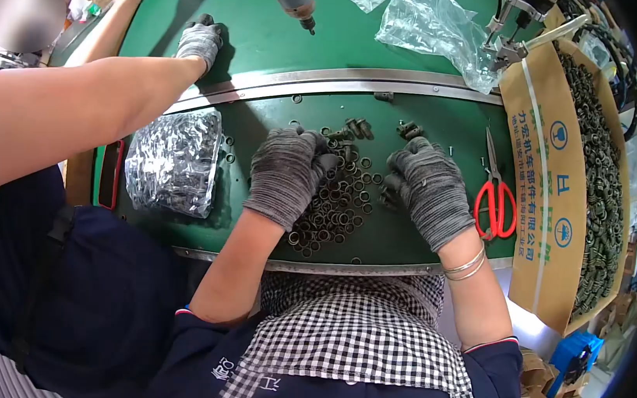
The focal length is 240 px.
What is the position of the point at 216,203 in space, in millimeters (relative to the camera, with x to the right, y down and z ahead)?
(-160, 7, 357)

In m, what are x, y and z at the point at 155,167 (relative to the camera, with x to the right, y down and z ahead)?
(-0.246, -0.047, 0.302)

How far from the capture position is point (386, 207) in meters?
0.32

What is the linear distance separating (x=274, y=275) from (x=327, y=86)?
1.163ft

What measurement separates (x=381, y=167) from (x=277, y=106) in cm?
18.1

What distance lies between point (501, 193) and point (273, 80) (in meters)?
0.40

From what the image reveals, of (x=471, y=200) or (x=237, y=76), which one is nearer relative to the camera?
(x=471, y=200)

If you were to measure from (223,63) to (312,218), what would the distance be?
31.1 centimetres

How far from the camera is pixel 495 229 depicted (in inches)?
11.45

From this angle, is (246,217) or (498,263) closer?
(246,217)

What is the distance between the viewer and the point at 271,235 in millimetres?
251

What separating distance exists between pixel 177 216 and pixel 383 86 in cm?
40.0

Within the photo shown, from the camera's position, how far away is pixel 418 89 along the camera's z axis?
1.029 feet

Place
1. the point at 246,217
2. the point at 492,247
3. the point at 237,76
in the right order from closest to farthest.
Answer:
the point at 246,217 < the point at 492,247 < the point at 237,76

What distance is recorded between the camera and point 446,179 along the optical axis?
0.751 feet

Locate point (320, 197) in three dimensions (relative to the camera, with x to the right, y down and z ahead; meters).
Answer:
(0.003, -0.003, 0.324)

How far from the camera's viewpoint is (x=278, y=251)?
338 mm

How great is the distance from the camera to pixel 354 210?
1.080 feet

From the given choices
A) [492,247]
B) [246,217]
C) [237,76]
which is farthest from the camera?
[237,76]

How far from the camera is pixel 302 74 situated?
1.101 ft

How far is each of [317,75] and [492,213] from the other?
337 mm

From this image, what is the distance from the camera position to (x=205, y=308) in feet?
0.84
